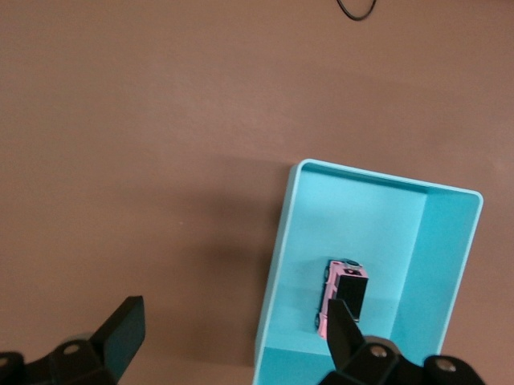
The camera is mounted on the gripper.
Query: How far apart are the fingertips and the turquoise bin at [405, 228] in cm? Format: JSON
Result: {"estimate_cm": 40.8}
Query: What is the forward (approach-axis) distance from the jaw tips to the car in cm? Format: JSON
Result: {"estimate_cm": 26.9}
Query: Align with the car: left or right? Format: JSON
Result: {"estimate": "right"}
